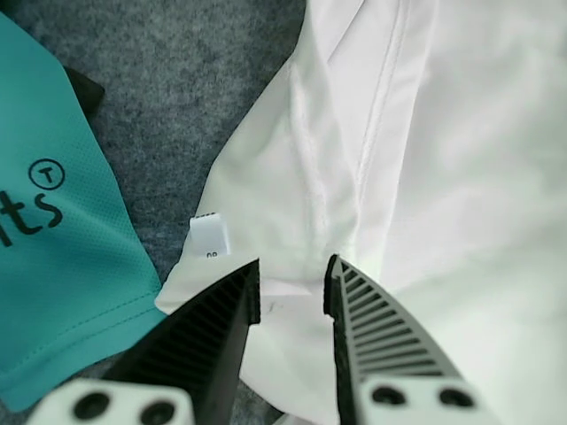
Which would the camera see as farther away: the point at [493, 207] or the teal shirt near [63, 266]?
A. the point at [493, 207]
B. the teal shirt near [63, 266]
A.
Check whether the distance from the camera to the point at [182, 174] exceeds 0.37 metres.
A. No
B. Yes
A.
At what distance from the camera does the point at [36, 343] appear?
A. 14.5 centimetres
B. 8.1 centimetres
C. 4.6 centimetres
A.
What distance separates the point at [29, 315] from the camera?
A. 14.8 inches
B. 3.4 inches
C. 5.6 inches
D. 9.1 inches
C.
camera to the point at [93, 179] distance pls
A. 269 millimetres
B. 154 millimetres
B.
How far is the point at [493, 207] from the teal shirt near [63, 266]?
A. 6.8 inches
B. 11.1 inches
A.
